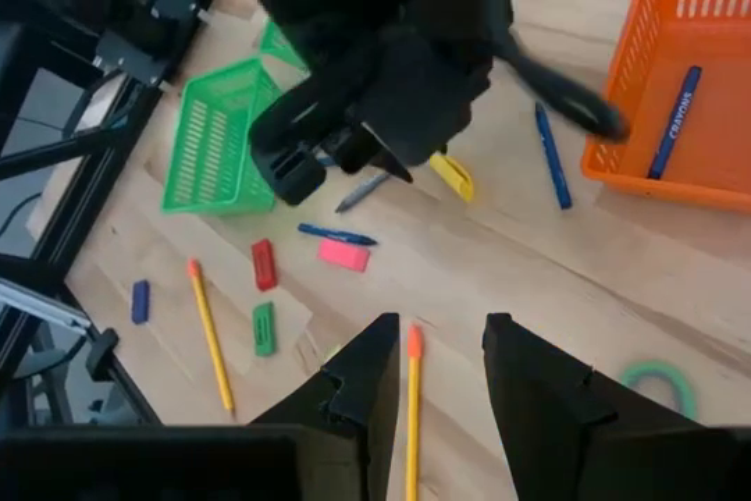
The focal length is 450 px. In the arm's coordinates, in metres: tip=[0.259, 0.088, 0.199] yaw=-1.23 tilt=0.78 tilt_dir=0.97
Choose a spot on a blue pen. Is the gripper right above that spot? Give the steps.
Blue pen: at (690, 84)
Where the gripper would land: (589, 355)
Error right in the picture ≈ 0.078 m
Error up in the picture ≈ 0.170 m
Picture right, in the arm's axes = (cos(yaw), sin(yaw)) = (cos(-1.23), sin(-1.23)) = (0.334, -0.942)
Picture up, in the arm's axes = (-sin(yaw), cos(yaw)) = (0.942, 0.334)
Move = error right × picture right + error up × picture up = 0.078 × (0.334, -0.942) + 0.170 × (0.942, 0.334) = (0.186, -0.017) m
Goal = tip + move = (0.259, 0.088) + (0.186, -0.017) = (0.445, 0.071) m
Length of the move = √(0.186² + (-0.017)²) = 0.187 m
Lined up (within 0.02 m)? 0.187 ≥ 0.02, so no
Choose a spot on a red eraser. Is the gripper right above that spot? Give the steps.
Red eraser: at (338, 252)
Where the gripper would land: (589, 355)
Error right in the picture ≈ -0.200 m
Error up in the picture ≈ 0.091 m
Picture right, in the arm's axes = (cos(yaw), sin(yaw)) = (cos(-1.23), sin(-1.23)) = (0.334, -0.942)
Picture up, in the arm's axes = (-sin(yaw), cos(yaw)) = (0.942, 0.334)
Move = error right × picture right + error up × picture up = -0.200 × (0.334, -0.942) + 0.091 × (0.942, 0.334) = (0.019, 0.219) m
Goal = tip + move = (0.259, 0.088) + (0.019, 0.219) = (0.278, 0.307) m
Length of the move = √(0.019² + 0.219²) = 0.220 m
Lined up (within 0.02 m)? 0.220 ≥ 0.02, so no
